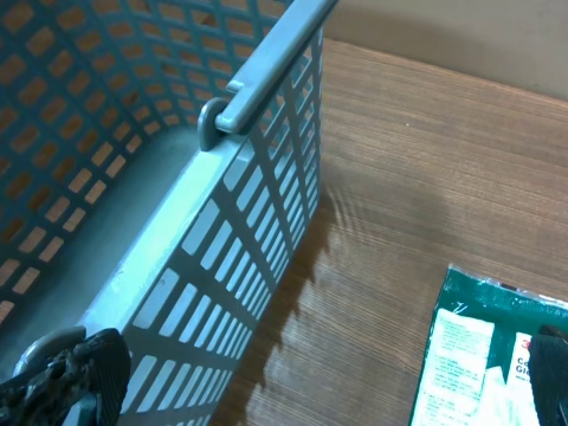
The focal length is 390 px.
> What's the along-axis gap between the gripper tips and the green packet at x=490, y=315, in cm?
21.0 centimetres
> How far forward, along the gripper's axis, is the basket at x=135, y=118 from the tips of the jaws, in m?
0.375 metres
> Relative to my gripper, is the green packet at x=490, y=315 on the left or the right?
right
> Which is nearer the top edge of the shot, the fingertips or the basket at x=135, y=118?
the basket at x=135, y=118
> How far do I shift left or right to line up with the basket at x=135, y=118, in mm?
left: 227 millimetres
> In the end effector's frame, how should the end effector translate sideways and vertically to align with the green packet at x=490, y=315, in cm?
right: 15.0 centimetres and down: 17.1 centimetres
